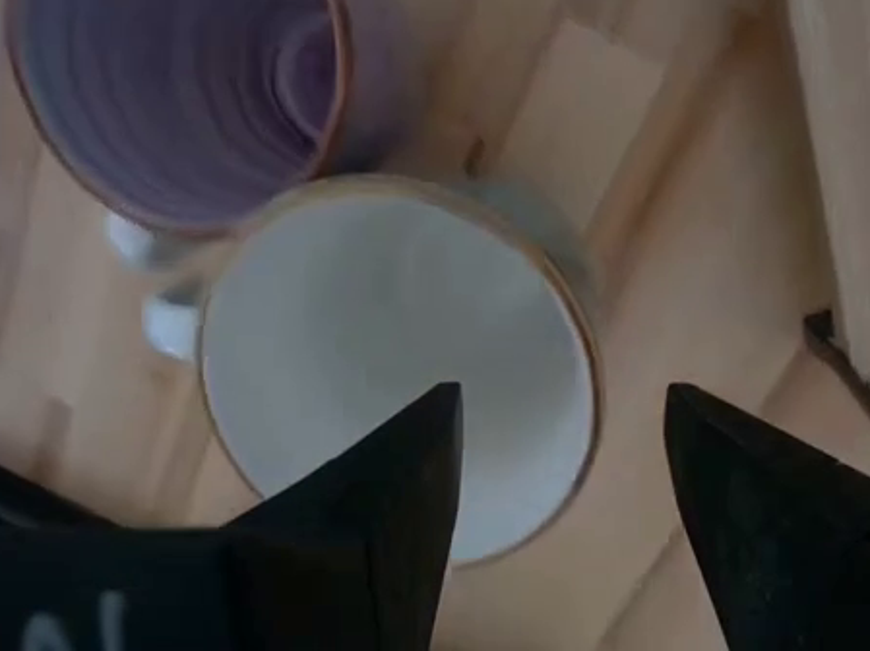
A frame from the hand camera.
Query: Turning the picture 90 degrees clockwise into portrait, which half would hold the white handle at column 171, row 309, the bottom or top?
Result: top
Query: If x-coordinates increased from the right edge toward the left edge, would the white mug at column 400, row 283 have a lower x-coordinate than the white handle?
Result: yes
